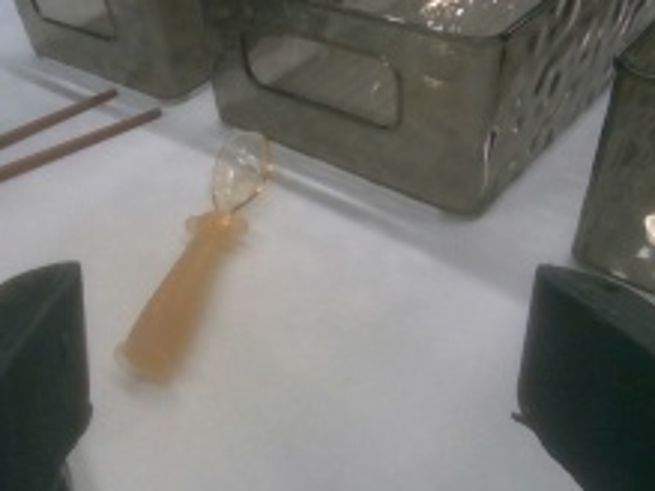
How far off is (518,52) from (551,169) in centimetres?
7.3

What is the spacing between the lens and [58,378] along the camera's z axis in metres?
0.082

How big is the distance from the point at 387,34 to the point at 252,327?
115mm

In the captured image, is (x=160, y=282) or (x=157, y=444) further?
(x=160, y=282)

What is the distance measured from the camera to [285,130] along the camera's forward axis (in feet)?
1.006

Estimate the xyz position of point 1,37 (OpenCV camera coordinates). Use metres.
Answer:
(-0.237, -0.152, 0.447)

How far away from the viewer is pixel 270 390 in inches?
8.39

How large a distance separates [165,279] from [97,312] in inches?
1.22

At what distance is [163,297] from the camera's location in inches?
9.12

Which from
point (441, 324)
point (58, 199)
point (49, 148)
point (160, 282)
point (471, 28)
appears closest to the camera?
point (441, 324)

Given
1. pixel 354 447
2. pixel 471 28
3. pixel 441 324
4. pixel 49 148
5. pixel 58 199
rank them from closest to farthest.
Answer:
pixel 354 447 < pixel 441 324 < pixel 58 199 < pixel 49 148 < pixel 471 28

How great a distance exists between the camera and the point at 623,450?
0.082 meters

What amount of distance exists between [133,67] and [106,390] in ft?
0.686

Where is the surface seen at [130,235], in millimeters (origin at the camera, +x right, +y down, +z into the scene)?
(-87, -5, 276)

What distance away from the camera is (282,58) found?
28.8cm

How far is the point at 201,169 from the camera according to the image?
309 millimetres

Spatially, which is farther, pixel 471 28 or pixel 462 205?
pixel 471 28

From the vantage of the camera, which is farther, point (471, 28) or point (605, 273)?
point (471, 28)

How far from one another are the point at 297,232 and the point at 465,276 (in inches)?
2.73

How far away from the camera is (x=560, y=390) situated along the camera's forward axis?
0.306 ft

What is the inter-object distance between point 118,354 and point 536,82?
0.608 feet

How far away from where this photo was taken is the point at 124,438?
0.202 m

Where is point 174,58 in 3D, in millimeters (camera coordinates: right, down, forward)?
(-82, -100, 341)
